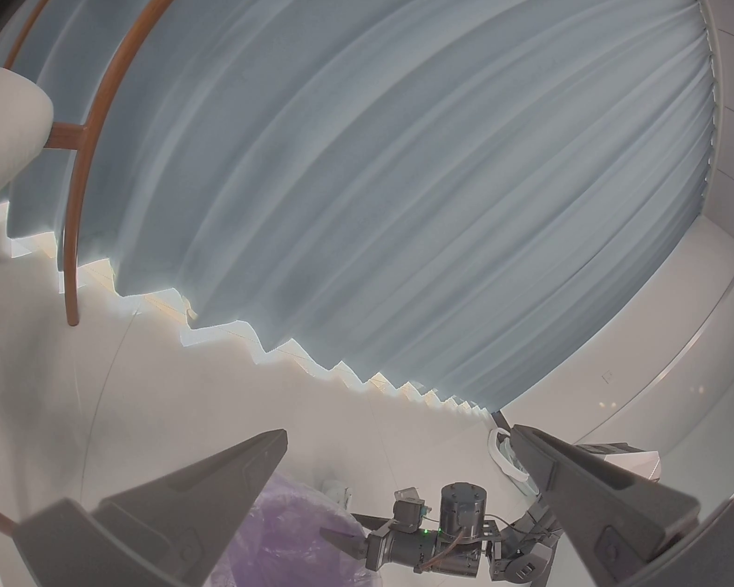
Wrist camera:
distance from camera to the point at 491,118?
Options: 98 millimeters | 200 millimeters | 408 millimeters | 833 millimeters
408 millimeters
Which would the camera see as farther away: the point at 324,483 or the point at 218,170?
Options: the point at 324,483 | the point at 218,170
the point at 324,483
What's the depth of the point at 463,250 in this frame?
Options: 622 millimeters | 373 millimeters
622 millimeters
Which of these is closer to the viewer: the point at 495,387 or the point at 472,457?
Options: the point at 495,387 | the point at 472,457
the point at 472,457
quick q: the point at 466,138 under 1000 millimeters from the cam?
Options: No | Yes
Yes
